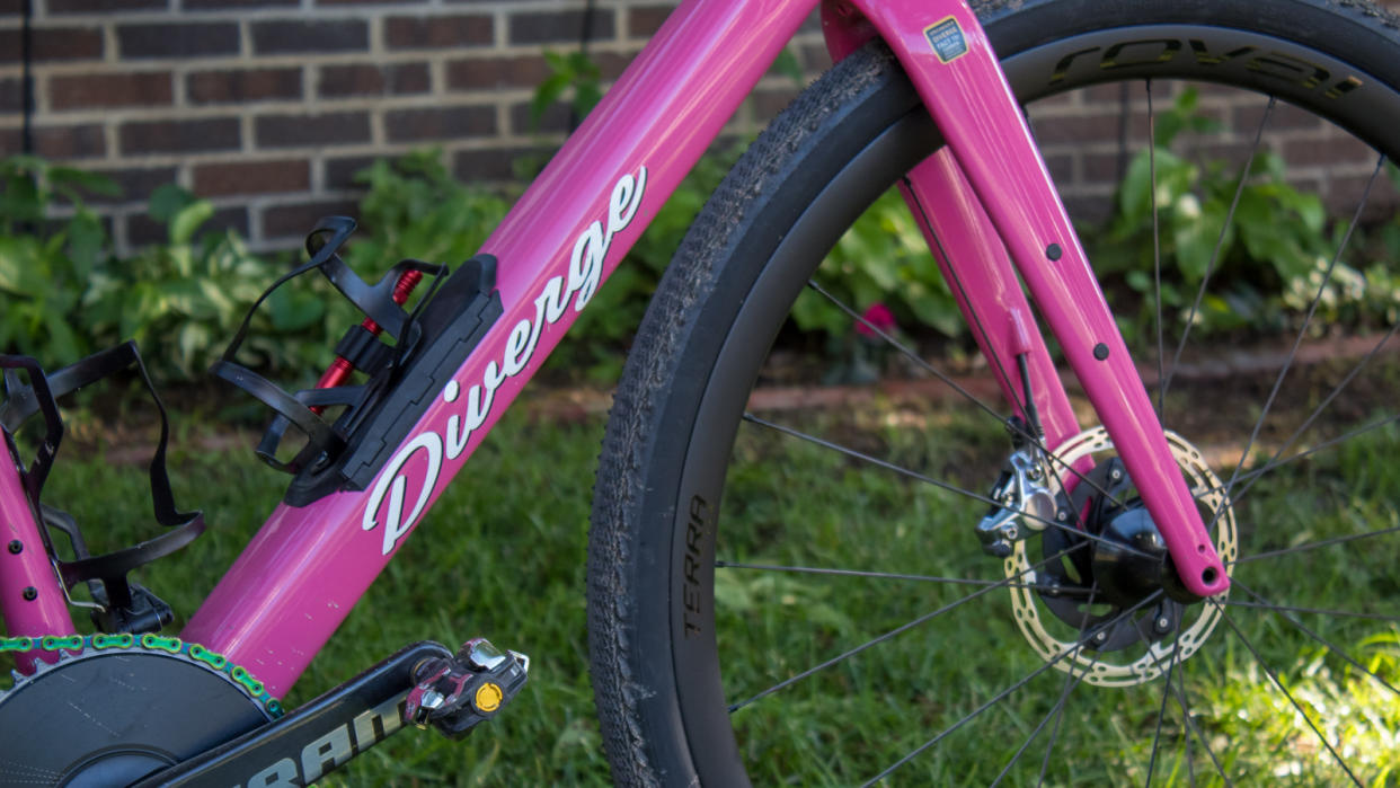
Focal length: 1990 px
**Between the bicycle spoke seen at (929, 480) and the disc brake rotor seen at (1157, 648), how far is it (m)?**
0.18 meters

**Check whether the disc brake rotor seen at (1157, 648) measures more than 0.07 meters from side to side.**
Yes

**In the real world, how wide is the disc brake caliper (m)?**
0.04 meters

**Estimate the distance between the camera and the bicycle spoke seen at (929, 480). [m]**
1.26 meters

